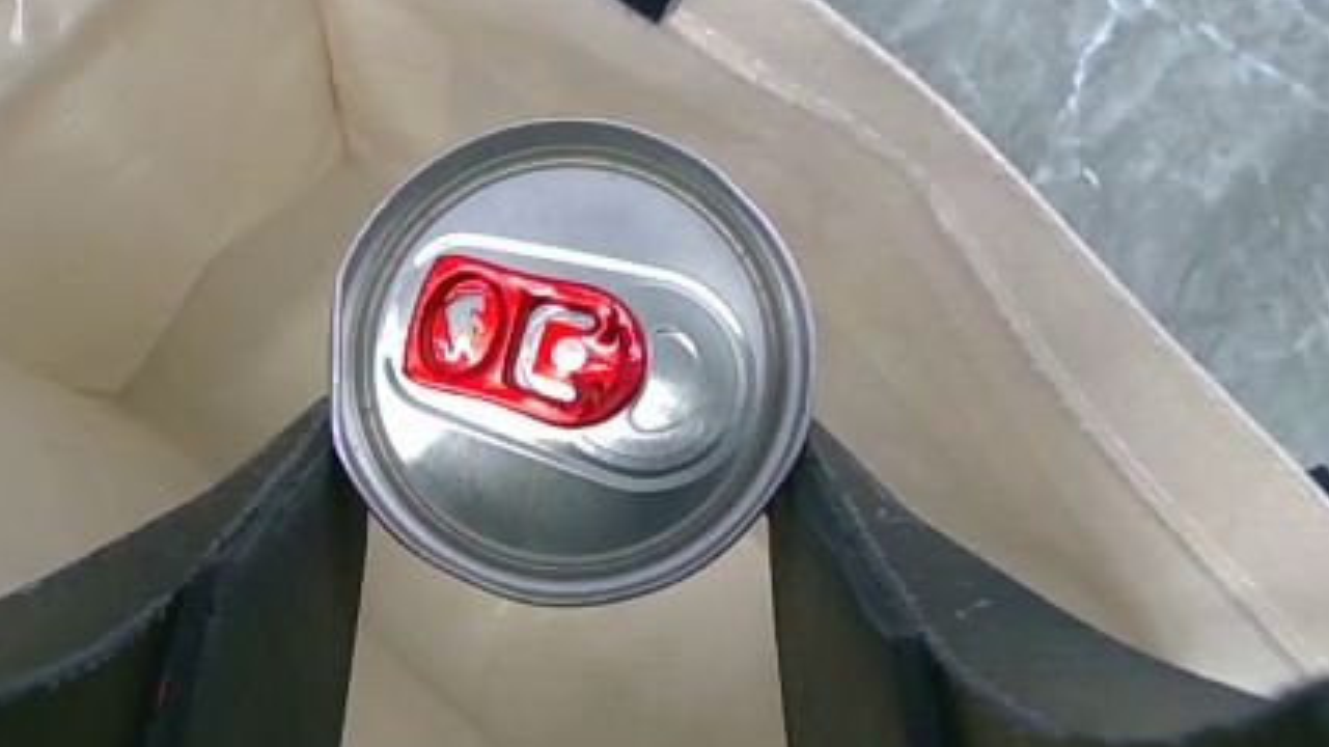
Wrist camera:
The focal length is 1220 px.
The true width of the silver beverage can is 5.1 centimetres.
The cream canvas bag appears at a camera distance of 25.9 centimetres.
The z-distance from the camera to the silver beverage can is 13.0 centimetres.
